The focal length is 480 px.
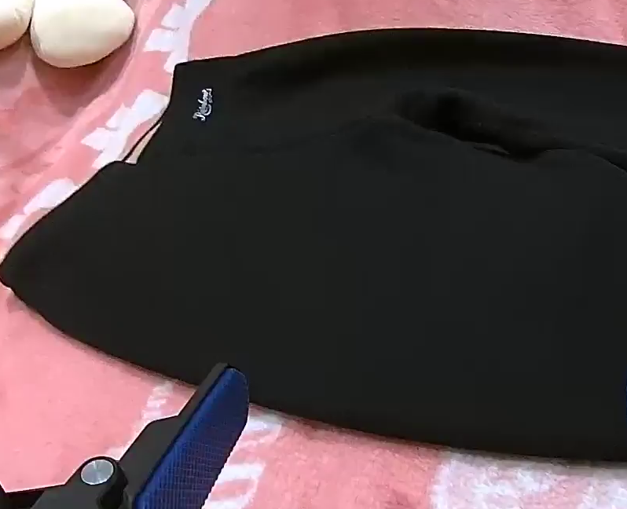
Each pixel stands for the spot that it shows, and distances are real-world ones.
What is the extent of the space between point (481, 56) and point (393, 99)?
122 millimetres

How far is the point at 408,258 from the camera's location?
0.807 feet

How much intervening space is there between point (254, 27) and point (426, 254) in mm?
372

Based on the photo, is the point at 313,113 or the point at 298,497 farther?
the point at 313,113

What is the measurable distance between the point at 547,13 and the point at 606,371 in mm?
369

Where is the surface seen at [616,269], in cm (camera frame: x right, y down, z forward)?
(14.8, 0.9, 20.6)

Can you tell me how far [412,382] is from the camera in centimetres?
19.3

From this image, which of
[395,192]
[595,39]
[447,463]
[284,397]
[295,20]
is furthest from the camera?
[295,20]

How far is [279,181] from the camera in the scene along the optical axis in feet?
1.09

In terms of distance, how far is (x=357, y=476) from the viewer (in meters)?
0.17

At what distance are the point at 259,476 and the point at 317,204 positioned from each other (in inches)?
6.65

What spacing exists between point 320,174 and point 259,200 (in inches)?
1.75

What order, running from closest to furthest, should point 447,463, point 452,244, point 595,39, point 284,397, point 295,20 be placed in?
1. point 447,463
2. point 284,397
3. point 452,244
4. point 595,39
5. point 295,20

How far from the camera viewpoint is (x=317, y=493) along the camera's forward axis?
17.2 centimetres

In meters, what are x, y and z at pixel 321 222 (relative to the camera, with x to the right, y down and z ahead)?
(0.005, -0.018, 0.285)

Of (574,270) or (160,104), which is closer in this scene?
(574,270)

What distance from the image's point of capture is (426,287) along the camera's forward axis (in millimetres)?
229

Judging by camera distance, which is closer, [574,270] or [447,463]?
[447,463]

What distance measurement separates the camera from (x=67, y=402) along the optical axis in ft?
0.79

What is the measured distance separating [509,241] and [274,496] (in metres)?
0.17

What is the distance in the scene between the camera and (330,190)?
30.6 cm

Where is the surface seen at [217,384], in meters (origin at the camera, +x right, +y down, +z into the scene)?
(-0.024, 0.030, 0.111)

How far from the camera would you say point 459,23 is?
1.361ft
